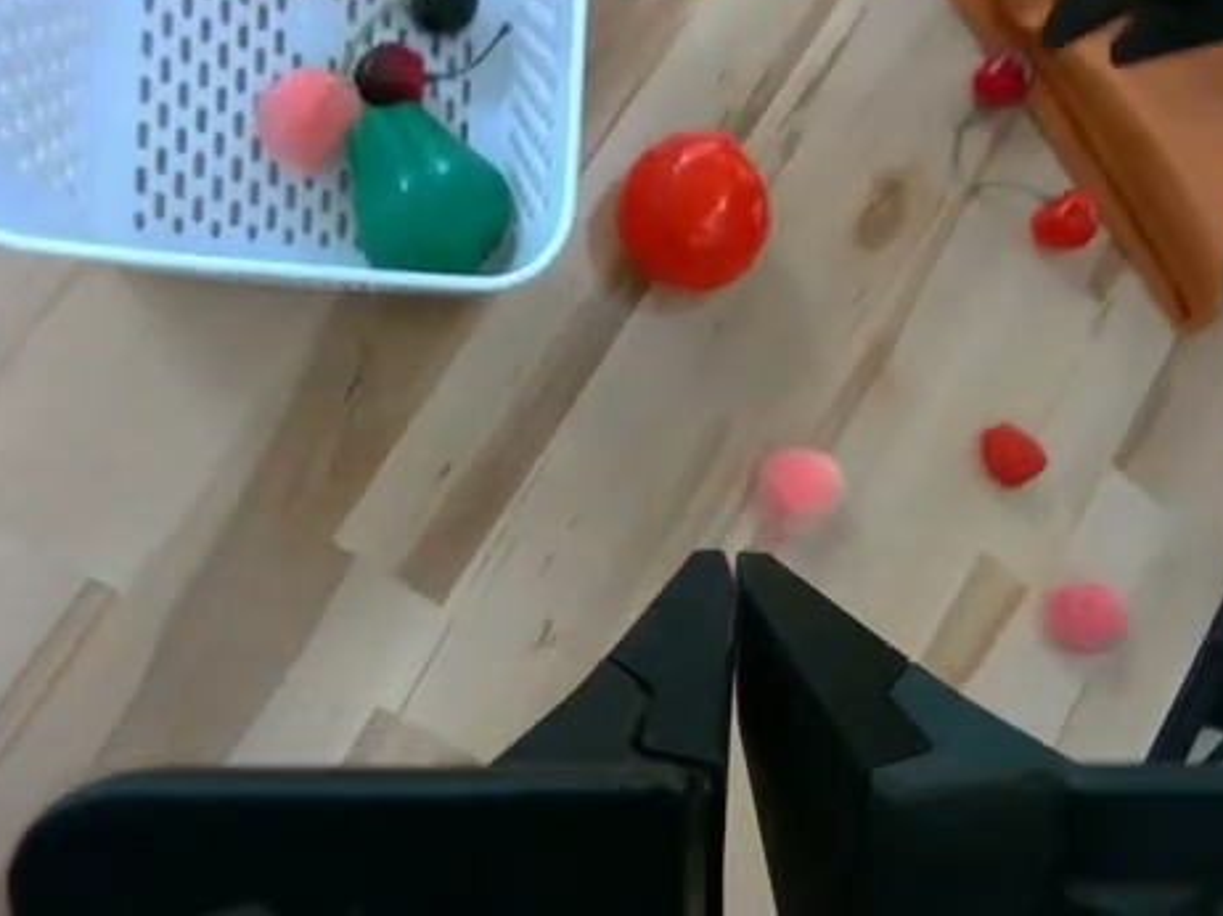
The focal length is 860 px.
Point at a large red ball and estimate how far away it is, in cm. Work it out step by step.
Pixel: (694, 191)
Edges: (694, 133), (694, 289)
Size in pixels = 289 - 133 = 156 px
Physical size ≈ 5.3 cm
Distance = focal length · physical size / size in pixels = 860 · 5.3 / 156 = 29.2 cm
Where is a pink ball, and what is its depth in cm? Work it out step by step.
Pixel: (1081, 607)
Edges: (1085, 583), (1085, 652)
Size in pixels = 652 - 583 = 69 px
Physical size ≈ 2.9 cm
Distance = focal length · physical size / size in pixels = 860 · 2.9 / 69 = 36.1 cm
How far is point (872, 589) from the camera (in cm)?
35.5
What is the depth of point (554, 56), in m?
0.242
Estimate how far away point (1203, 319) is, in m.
0.395
